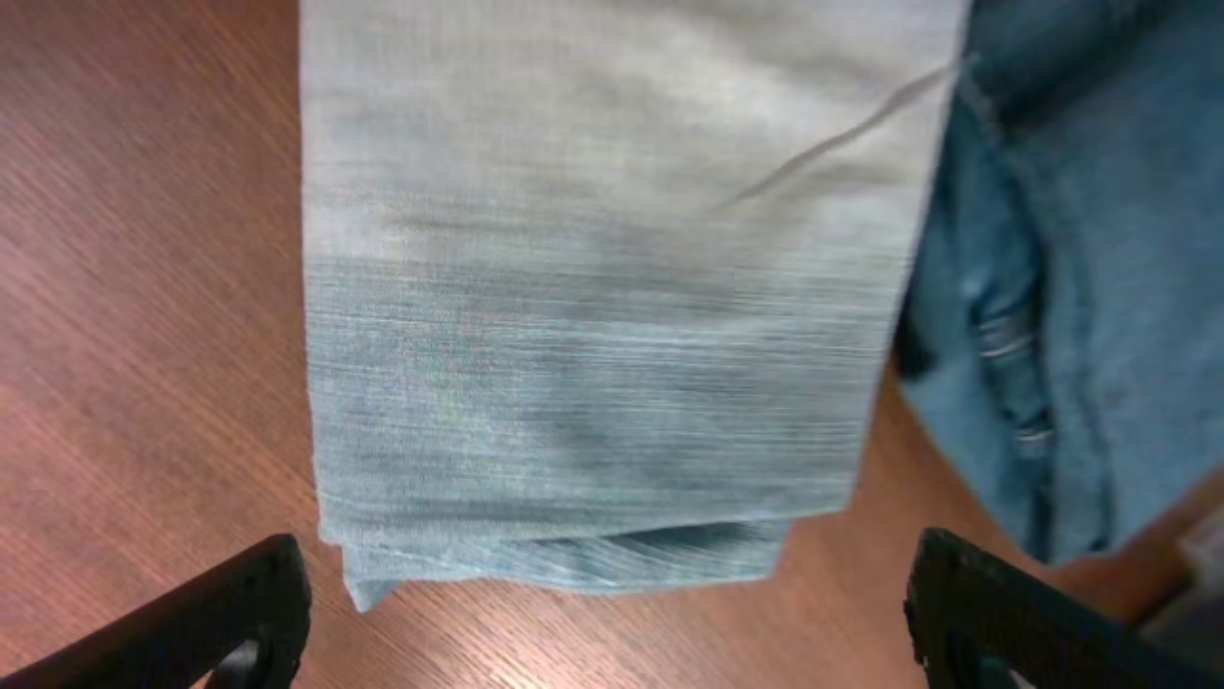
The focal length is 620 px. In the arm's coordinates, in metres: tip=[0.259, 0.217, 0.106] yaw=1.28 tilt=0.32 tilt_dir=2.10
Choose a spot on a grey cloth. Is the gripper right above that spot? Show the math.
Grey cloth: at (597, 322)
Spot straight below the gripper: (550, 414)
Error right in the picture ~ 0.013 m
Error up in the picture ~ 0.024 m
Picture right, in the arm's axes = (cos(yaw), sin(yaw)) = (cos(1.28), sin(1.28)) = (0.287, 0.958)
Picture up, in the arm's axes = (-sin(yaw), cos(yaw)) = (-0.958, 0.287)
Move = error right * picture right + error up * picture up = 0.013 * (0.287, 0.958) + 0.024 * (-0.958, 0.287) = (-0.019, 0.019) m
New position = tip + move = (0.259, 0.217) + (-0.019, 0.019) = (0.240, 0.236) m
Length of the move = sqrt((-0.019)**2 + 0.019**2) = 0.027 m
Lined up (within 0.02 m)? 0.027 >= 0.02, so no
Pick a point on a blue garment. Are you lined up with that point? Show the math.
Blue garment: at (1060, 335)
Spot straight below the gripper: (550, 414)
Error right in the picture ~ 0.165 m
Error up in the picture ~ 0.014 m
Picture right, in the arm's axes = (cos(yaw), sin(yaw)) = (cos(1.28), sin(1.28)) = (0.287, 0.958)
Picture up, in the arm's axes = (-sin(yaw), cos(yaw)) = (-0.958, 0.287)
Move = error right * picture right + error up * picture up = 0.165 * (0.287, 0.958) + 0.014 * (-0.958, 0.287) = (0.034, 0.162) m
New position = tip + move = (0.259, 0.217) + (0.034, 0.162) = (0.293, 0.379) m
Length of the move = sqrt(0.034**2 + 0.162**2) = 0.166 m
Lined up (within 0.02 m)? 0.166 >= 0.02, so no
